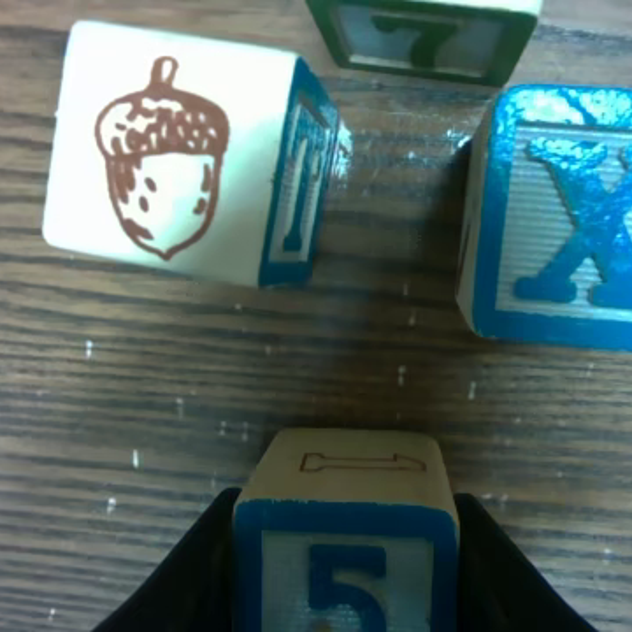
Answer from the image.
hand-frame displacement to the butterfly cube at (343, 518) (metres; count right and down and forward as positive): -0.002, -0.016, -0.015
